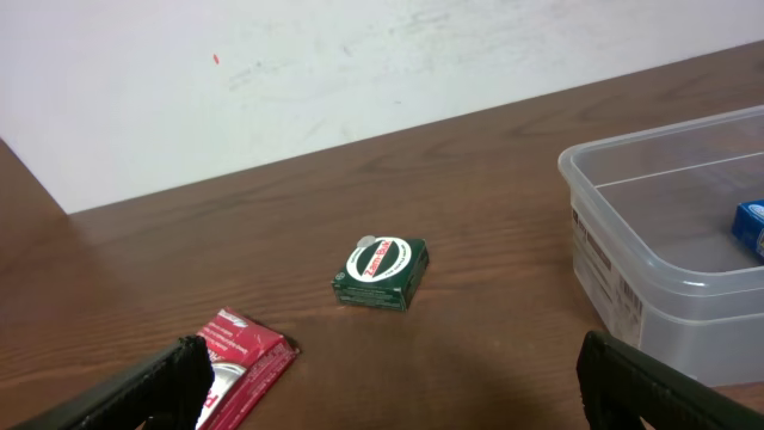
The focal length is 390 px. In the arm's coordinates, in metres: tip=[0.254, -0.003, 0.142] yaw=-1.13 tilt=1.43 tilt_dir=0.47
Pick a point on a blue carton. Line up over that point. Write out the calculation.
Blue carton: at (744, 215)
Spot straight below the gripper: below the image
Gap right in the image ≈ 0.226 m
Gap up in the image ≈ 0.159 m
Image right, in the arm's axes = (cos(yaw), sin(yaw)) = (cos(-1.13), sin(-1.13)) = (0.427, -0.904)
Image up, in the arm's axes = (-sin(yaw), cos(yaw)) = (0.904, 0.427)
Move = gap right · image right + gap up · image up = 0.226 · (0.427, -0.904) + 0.159 · (0.904, 0.427) = (0.240, -0.136) m
New position = tip + move = (0.254, -0.003) + (0.240, -0.136) = (0.494, -0.139) m
Distance to move = √(0.240² + (-0.136)²) = 0.276 m
Lined up already (within 0.02 m)? 0.276 ≥ 0.02, so no
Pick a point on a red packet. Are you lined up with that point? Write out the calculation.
Red packet: at (251, 351)
Spot straight below the gripper: below the image
Gap right in the image ≈ -0.122 m
Gap up in the image ≈ 0.109 m
Image right, in the arm's axes = (cos(yaw), sin(yaw)) = (cos(-1.13), sin(-1.13)) = (0.427, -0.904)
Image up, in the arm's axes = (-sin(yaw), cos(yaw)) = (0.904, 0.427)
Move = gap right · image right + gap up · image up = -0.122 · (0.427, -0.904) + 0.109 · (0.904, 0.427) = (0.046, 0.157) m
New position = tip + move = (0.254, -0.003) + (0.046, 0.157) = (0.300, 0.154) m
Distance to move = √(0.046² + 0.157²) = 0.164 m
Lined up (within 0.02 m)? 0.164 ≥ 0.02, so no
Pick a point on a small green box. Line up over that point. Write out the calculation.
Small green box: at (377, 280)
Spot straight below the gripper: below the image
Gap right in the image ≈ -0.033 m
Gap up in the image ≈ 0.168 m
Image right, in the arm's axes = (cos(yaw), sin(yaw)) = (cos(-1.13), sin(-1.13)) = (0.427, -0.904)
Image up, in the arm's axes = (-sin(yaw), cos(yaw)) = (0.904, 0.427)
Move = gap right · image right + gap up · image up = -0.033 · (0.427, -0.904) + 0.168 · (0.904, 0.427) = (0.138, 0.102) m
New position = tip + move = (0.254, -0.003) + (0.138, 0.102) = (0.392, 0.099) m
Distance to move = √(0.138² + 0.102²) = 0.172 m
Lined up already (within 0.02 m)? 0.172 ≥ 0.02, so no
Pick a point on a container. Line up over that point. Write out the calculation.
Container: at (661, 180)
Spot straight below the gripper: below the image
Gap right in the image ≈ 0.181 m
Gap up in the image ≈ 0.180 m
Image right, in the arm's axes = (cos(yaw), sin(yaw)) = (cos(-1.13), sin(-1.13)) = (0.427, -0.904)
Image up, in the arm's axes = (-sin(yaw), cos(yaw)) = (0.904, 0.427)
Move = gap right · image right + gap up · image up = 0.181 · (0.427, -0.904) + 0.180 · (0.904, 0.427) = (0.240, -0.087) m
New position = tip + move = (0.254, -0.003) + (0.240, -0.087) = (0.494, -0.090) m
Distance to move = √(0.240² + (-0.087)²) = 0.255 m
Lined up already (within 0.02 m)? 0.255 ≥ 0.02, so no
